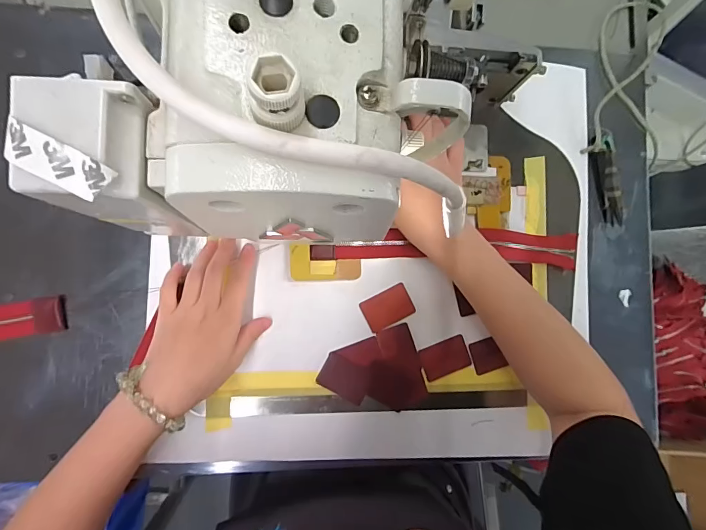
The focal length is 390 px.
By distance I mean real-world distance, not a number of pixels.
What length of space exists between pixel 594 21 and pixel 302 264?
446mm

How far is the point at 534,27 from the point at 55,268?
591 millimetres

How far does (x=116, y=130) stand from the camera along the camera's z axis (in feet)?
0.503

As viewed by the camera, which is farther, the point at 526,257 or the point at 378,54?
the point at 526,257

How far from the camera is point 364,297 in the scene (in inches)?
15.91

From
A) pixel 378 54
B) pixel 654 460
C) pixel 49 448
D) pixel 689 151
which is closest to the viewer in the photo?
pixel 378 54

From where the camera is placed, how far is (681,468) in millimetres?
736

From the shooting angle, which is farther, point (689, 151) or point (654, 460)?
point (689, 151)

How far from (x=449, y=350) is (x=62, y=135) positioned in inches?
14.36

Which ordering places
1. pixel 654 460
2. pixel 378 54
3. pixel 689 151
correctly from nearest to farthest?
1. pixel 378 54
2. pixel 654 460
3. pixel 689 151

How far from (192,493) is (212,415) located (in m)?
0.889

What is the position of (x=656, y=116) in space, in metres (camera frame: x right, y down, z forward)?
(0.466, -0.228, 0.598)

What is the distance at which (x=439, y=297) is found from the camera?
41.4 centimetres

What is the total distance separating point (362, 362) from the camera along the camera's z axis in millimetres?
401

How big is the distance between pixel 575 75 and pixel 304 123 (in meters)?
0.444

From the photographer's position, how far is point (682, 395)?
0.649 metres

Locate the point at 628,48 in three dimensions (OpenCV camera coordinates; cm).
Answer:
(33.4, -26.3, 47.3)

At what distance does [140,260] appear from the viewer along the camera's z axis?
1.254ft

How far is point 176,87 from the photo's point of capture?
0.128 metres

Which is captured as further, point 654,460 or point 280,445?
point 280,445

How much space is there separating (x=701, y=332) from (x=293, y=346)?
0.740 meters

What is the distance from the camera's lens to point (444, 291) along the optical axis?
416 millimetres

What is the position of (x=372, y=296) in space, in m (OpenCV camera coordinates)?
(0.020, 0.033, 0.406)
